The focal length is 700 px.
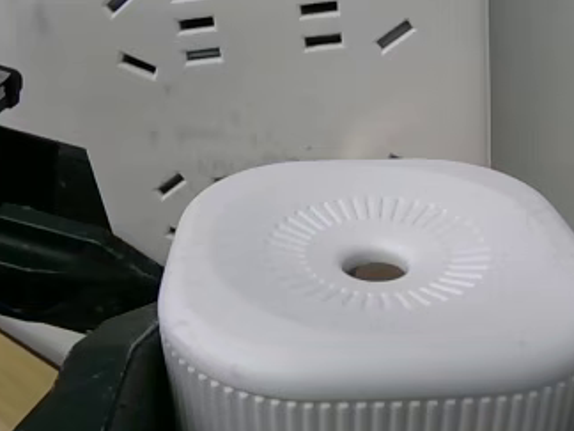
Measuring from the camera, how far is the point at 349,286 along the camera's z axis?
85 mm

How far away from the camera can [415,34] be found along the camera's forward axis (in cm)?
12.8

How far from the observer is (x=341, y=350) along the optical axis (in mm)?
71

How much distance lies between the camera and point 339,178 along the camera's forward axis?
11.3 centimetres

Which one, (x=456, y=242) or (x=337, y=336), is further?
(x=456, y=242)

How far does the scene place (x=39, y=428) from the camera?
0.220ft

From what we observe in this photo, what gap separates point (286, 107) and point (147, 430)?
0.072m

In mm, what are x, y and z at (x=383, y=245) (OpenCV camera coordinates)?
(14, 4, 98)

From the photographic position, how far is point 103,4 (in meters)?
0.127

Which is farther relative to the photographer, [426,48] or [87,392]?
[426,48]

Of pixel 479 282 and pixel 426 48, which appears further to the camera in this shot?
pixel 426 48

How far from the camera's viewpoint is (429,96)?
13.3cm

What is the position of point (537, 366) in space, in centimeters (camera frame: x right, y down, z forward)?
(2.7, 1.6, 7.2)

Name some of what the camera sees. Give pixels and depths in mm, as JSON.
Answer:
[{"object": "heater", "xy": [388, 350], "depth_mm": 72}]

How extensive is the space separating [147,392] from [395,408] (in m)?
0.029

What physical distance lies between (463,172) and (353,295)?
4.1 centimetres

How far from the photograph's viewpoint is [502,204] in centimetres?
10.4
